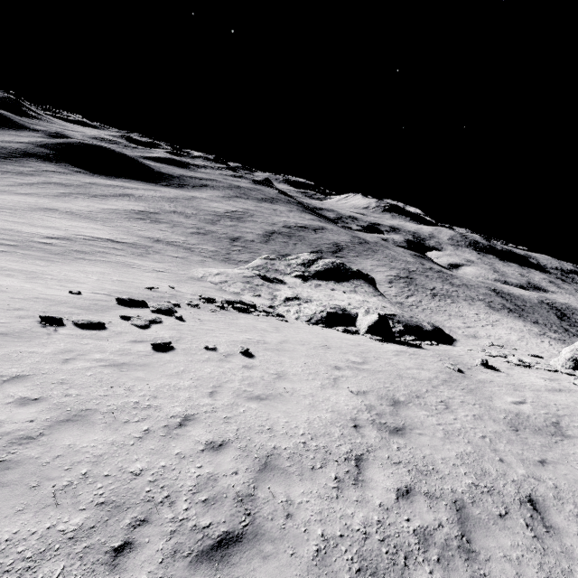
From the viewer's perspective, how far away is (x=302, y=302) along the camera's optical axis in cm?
2772

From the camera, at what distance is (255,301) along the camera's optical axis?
26906 mm

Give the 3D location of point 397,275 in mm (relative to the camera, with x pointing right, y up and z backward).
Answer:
(25300, 3044, -67188)

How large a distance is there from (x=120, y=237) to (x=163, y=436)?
40858mm

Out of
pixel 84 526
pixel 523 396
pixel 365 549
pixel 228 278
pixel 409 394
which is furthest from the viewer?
pixel 228 278

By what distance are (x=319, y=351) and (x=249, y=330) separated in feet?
12.5

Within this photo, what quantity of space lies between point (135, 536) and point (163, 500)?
614 mm

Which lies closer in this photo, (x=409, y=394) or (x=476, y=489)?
(x=476, y=489)

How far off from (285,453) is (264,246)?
194 ft

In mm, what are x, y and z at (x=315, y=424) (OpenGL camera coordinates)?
(713, -3615, -7738)

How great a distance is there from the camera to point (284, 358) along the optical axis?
1191cm

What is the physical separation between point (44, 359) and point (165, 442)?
467 centimetres

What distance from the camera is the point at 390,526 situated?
533 cm

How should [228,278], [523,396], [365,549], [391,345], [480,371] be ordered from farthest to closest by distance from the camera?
[228,278] > [391,345] > [480,371] > [523,396] > [365,549]

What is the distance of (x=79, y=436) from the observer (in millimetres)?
5551

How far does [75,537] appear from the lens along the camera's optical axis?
13.0ft

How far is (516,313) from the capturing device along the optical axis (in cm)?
6050

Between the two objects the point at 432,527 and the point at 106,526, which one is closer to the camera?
the point at 106,526

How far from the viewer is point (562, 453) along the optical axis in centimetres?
905

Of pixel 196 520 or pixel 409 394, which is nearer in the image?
pixel 196 520

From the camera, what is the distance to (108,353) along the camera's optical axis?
8.97m

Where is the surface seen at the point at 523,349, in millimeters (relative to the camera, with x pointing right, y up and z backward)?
(27547, -7059, -33969)

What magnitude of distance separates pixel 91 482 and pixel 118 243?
36.8 m
